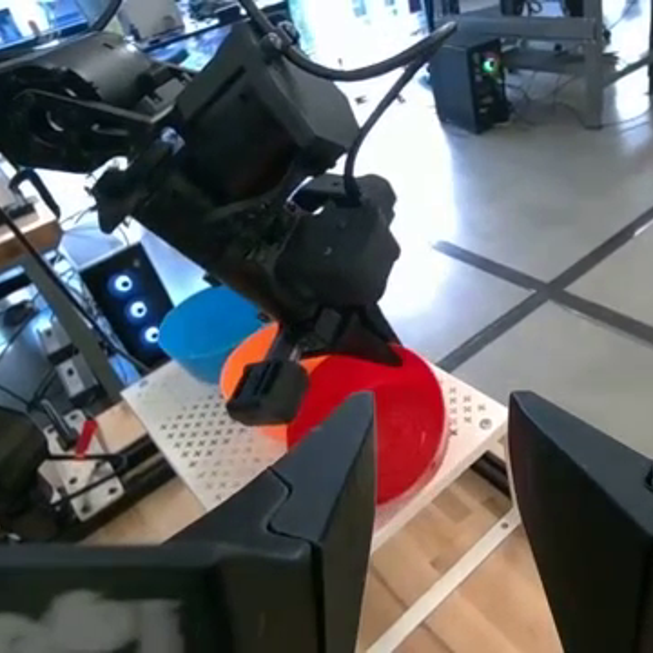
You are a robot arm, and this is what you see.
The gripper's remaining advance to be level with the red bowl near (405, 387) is 30 centimeters.
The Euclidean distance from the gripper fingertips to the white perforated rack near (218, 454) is 42 centimeters.
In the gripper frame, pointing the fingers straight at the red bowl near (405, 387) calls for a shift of 1 centimeter left and 14 centimeters down.
